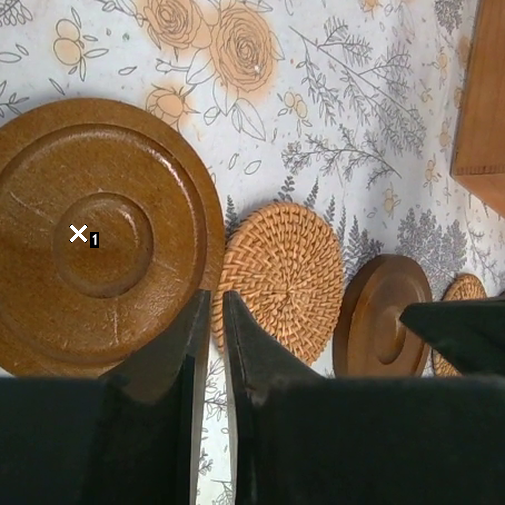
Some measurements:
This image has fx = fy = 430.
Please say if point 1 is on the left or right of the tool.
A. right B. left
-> B
